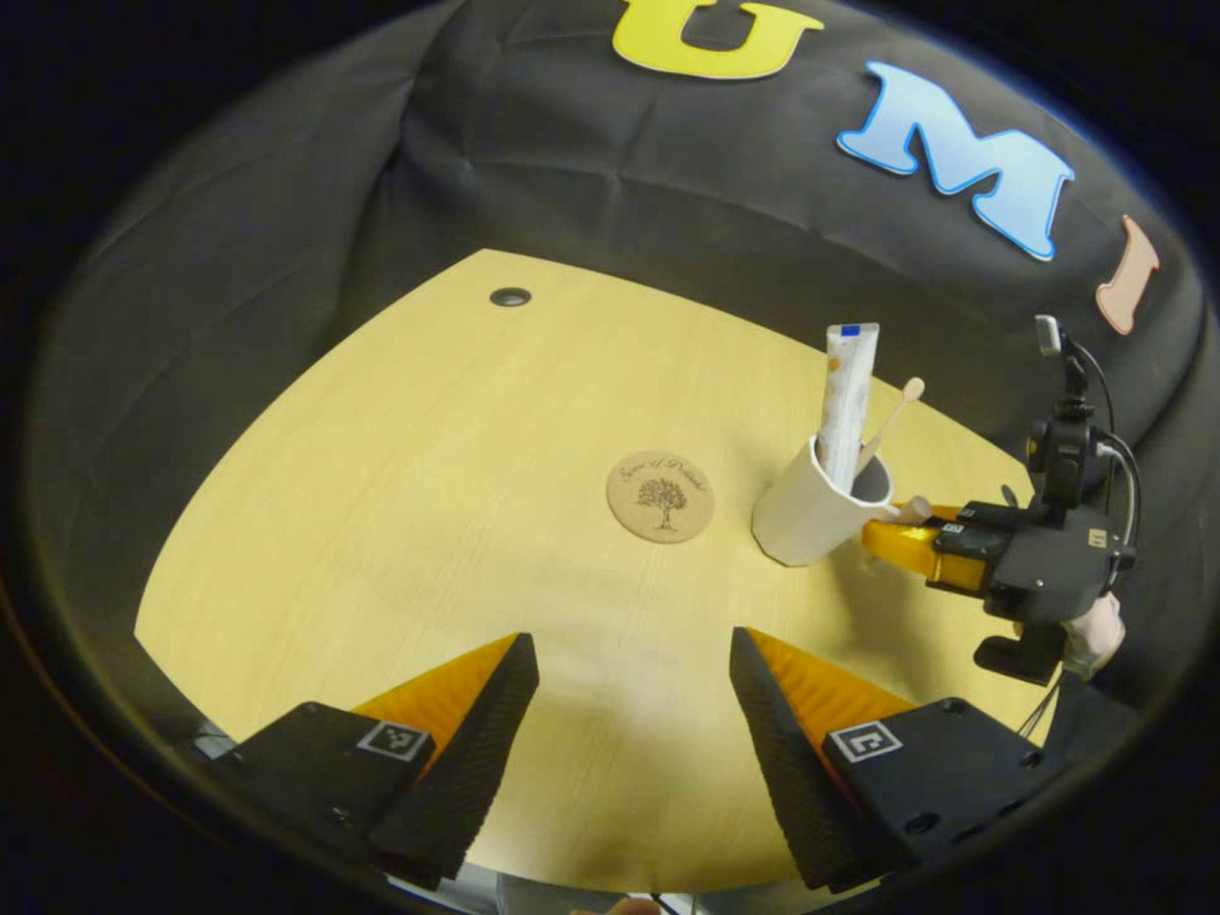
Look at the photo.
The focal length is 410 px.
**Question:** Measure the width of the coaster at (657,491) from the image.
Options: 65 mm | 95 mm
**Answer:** 95 mm

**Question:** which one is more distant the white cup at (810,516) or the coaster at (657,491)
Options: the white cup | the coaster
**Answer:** the coaster

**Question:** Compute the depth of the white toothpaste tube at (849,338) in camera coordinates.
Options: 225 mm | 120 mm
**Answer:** 225 mm

